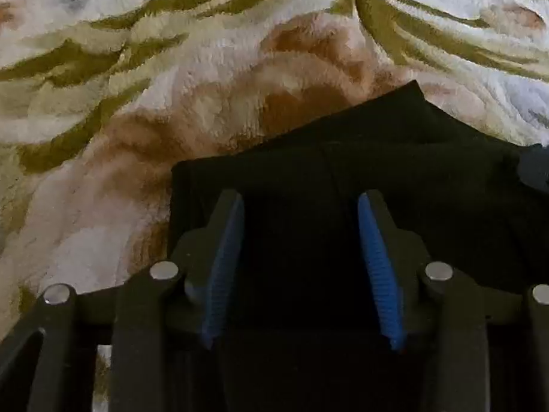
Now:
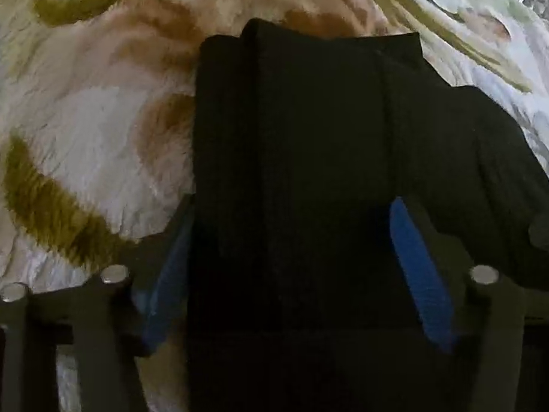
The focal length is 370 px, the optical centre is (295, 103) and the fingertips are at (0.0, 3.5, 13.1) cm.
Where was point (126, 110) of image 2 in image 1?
[113, 247]
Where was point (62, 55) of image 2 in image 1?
[52, 202]
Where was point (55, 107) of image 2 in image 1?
[52, 255]
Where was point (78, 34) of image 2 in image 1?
[65, 177]
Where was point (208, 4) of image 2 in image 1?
[186, 110]
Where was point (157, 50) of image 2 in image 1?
[138, 177]
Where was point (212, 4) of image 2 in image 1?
[189, 109]
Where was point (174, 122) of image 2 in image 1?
[158, 251]
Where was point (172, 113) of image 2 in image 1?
[155, 243]
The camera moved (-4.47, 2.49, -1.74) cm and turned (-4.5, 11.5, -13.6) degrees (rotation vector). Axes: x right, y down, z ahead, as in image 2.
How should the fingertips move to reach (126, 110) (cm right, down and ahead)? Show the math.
Same point in image 1: (113, 247)
Lens distortion: too large to triangulate
Depth ≈ 13.2 cm
Right of the camera ≈ -6.5 cm
Down from the camera ≈ 0.2 cm
From the fingertips = (right, down, depth) − fingertips = (-6.5, 0.2, 13.2) − (0.0, 3.5, 13.1) = (-6.5, -3.3, 0.1) cm
If I closed now, would that point be between the fingertips? no
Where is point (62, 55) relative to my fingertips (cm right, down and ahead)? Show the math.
Same point in image 1: (52, 202)
Lens distortion: too large to triangulate
Depth ≈ 13.0 cm
Right of the camera ≈ -9.7 cm
Down from the camera ≈ -2.0 cm
From the fingertips = (right, down, depth) − fingertips = (-9.7, -2.0, 13.0) − (0.0, 3.5, 13.1) = (-9.7, -5.5, -0.1) cm
If I closed now, would that point be between the fingertips? no
